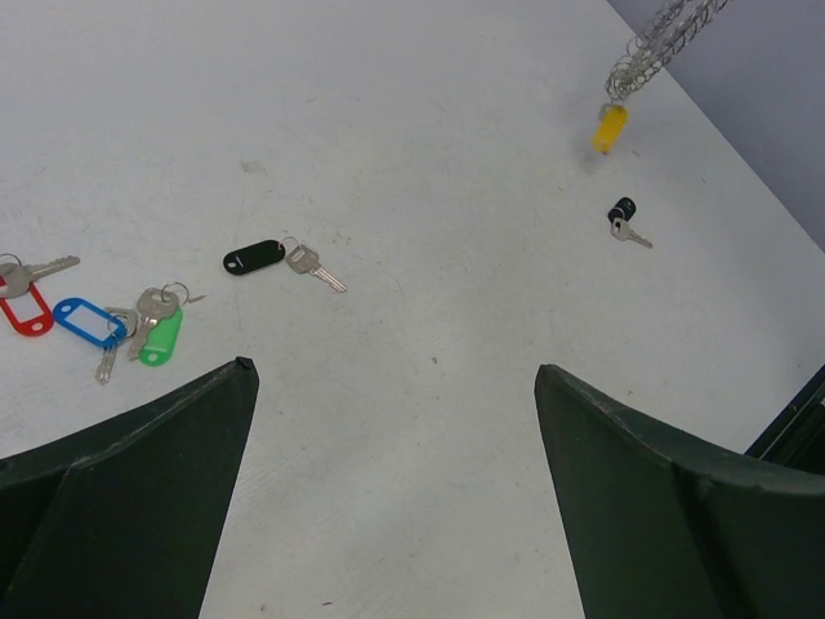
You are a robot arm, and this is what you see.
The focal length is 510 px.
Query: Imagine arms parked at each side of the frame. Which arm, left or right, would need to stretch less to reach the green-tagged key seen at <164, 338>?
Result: left
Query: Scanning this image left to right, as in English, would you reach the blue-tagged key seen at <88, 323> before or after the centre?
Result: before
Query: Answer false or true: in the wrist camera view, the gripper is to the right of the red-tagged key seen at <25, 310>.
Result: true
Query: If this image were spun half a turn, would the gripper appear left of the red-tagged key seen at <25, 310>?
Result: yes
